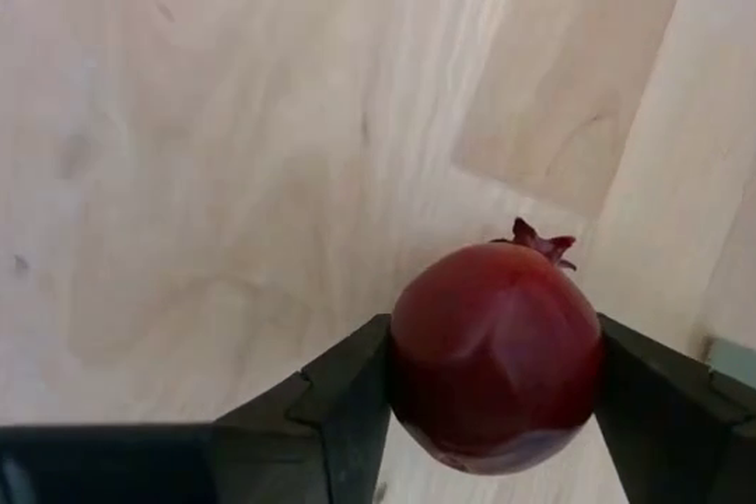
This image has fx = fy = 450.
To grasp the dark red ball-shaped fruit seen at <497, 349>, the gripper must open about 4.3 centimetres.
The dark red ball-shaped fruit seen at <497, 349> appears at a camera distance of 8.2 centimetres.
